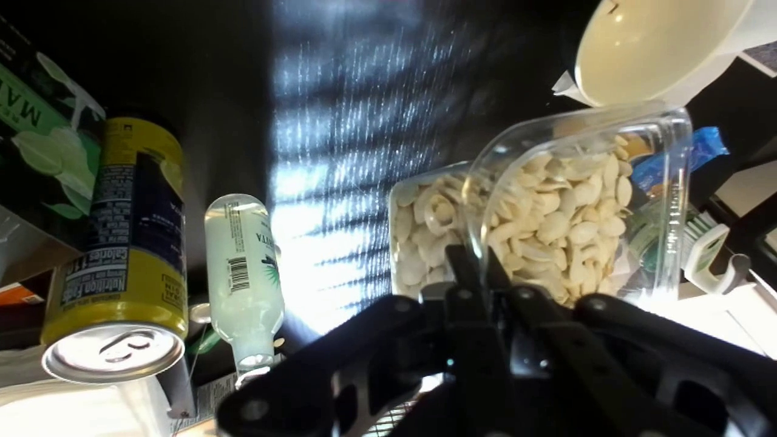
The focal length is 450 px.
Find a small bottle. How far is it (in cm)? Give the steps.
Location: (244, 280)
Endpoints: (209, 293), (279, 286)
Size in the image = √((279 - 209)² + (293 - 286)²) = 70 px
Actual size ≈ 4.6 cm
Depth = focal length × actual size / size in the image = 450 × 4.6 / 70 = 29.6 cm
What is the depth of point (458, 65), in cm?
32.2
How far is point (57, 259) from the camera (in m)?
0.198
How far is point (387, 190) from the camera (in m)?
0.401
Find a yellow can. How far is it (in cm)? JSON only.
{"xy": [117, 314], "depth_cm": 19.4}
